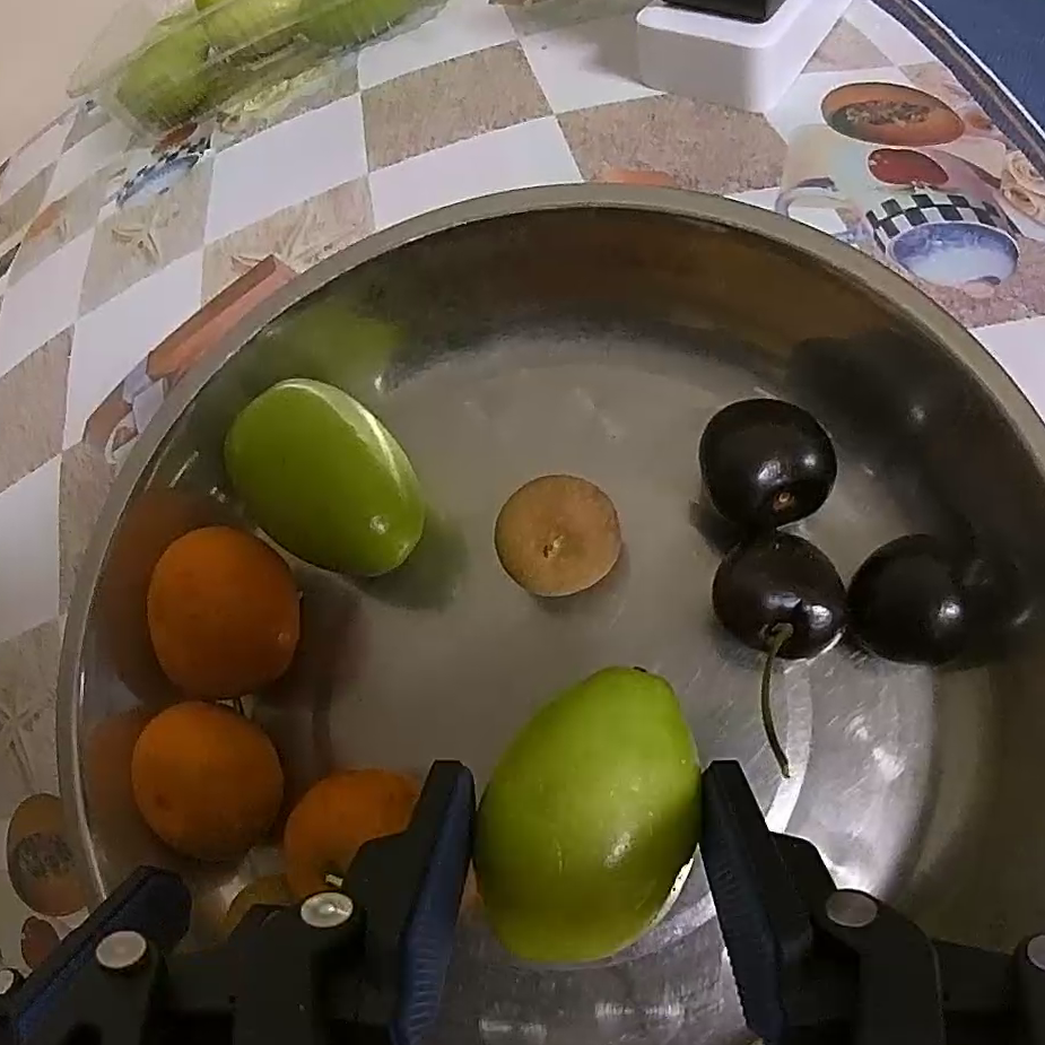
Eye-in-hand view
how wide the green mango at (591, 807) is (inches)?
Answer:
1.4 inches
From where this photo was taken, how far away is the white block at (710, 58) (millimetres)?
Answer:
Somewhere near 168 millimetres.
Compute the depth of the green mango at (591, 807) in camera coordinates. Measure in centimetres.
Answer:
Roughly 10.4 centimetres.
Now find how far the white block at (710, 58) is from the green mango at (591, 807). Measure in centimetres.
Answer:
Roughly 21.9 centimetres.
